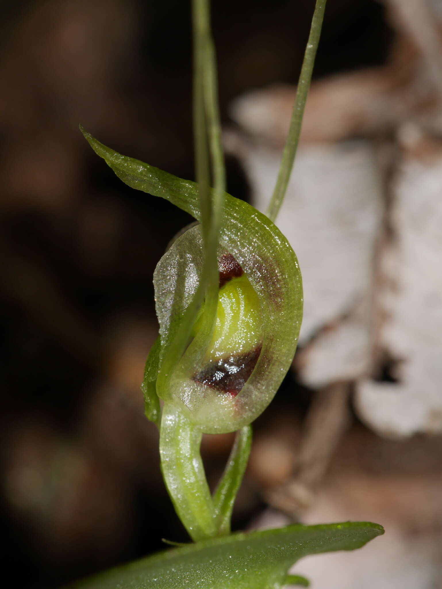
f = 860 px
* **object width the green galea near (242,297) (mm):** 7
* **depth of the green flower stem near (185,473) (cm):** 4.2
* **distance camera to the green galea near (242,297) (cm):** 4.1
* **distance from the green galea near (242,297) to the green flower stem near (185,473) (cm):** 0.9
